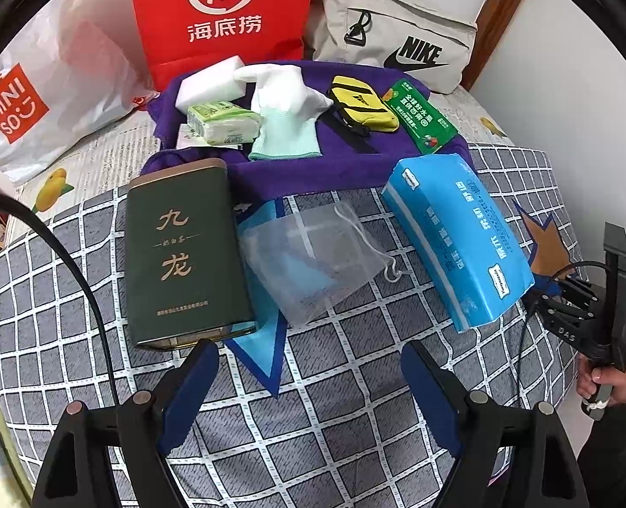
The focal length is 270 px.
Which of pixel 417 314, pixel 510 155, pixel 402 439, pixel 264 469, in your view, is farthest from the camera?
pixel 510 155

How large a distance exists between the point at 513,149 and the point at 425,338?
383 millimetres

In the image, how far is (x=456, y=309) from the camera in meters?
0.201

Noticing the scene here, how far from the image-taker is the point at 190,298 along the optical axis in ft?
0.432

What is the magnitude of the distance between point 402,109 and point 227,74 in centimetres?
22.2

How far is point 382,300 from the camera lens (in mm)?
212

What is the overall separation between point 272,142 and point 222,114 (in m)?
0.057

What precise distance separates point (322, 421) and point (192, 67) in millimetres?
437

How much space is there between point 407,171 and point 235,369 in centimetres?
20.8

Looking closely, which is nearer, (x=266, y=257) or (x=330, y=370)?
(x=330, y=370)

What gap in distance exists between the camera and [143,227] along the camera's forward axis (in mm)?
143

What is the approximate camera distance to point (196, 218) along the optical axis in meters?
0.151

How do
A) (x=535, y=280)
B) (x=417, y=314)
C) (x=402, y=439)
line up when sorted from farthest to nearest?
(x=535, y=280), (x=417, y=314), (x=402, y=439)

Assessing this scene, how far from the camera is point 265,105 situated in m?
0.230

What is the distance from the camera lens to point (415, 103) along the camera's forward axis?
0.286 meters

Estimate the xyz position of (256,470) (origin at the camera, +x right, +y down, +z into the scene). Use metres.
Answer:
(-0.041, 0.154, 0.139)

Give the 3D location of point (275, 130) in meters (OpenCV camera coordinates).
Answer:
(-0.036, -0.122, 0.238)

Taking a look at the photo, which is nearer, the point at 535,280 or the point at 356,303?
the point at 356,303

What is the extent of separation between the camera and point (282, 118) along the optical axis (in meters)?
0.235

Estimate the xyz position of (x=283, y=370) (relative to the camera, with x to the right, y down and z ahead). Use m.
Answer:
(-0.021, 0.084, 0.178)

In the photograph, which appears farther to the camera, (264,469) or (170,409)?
(264,469)

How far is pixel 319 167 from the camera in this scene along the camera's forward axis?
0.723 feet

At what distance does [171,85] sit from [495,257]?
399 millimetres
